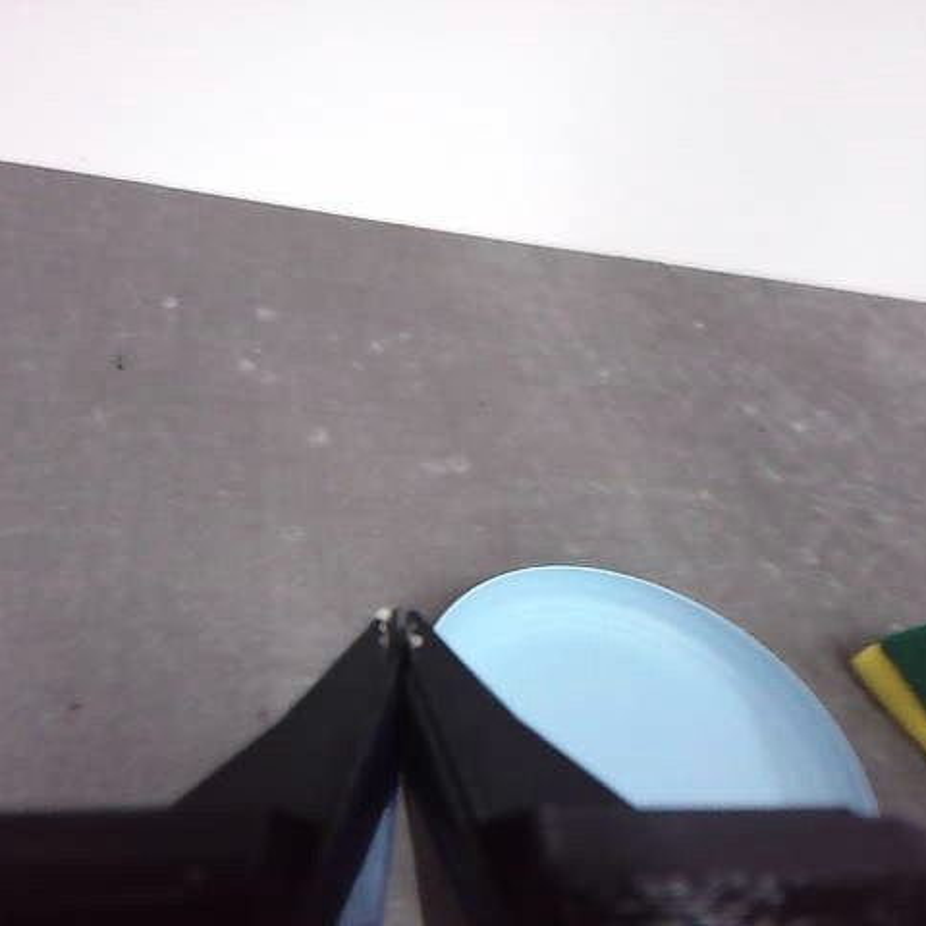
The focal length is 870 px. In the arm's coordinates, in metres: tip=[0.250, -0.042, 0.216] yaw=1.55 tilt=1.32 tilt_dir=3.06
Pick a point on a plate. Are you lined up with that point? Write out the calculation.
Plate: pixel (645, 697)
Where the gripper would land if lowered straight down: below the image
Error right in the image ≈ 0.167 m
Error up in the image ≈ 0.182 m
Image right, in the arm's axes = (cos(yaw), sin(yaw)) = (cos(1.55), sin(1.55)) = (0.021, 1.000)
Image up, in the arm's axes = (-sin(yaw), cos(yaw)) = (-1.000, 0.021)
Move = error right × image right + error up × image up = 0.167 × (0.021, 1.000) + 0.182 × (-1.000, 0.021) = (-0.178, 0.171) m
Goal = tip + move = (0.250, -0.042) + (-0.178, 0.171) = (0.072, 0.129) m
Distance to move = √((-0.178)² + 0.171²) = 0.247 m
Lined up (within 0.02 m)? 0.247 ≥ 0.02, so no
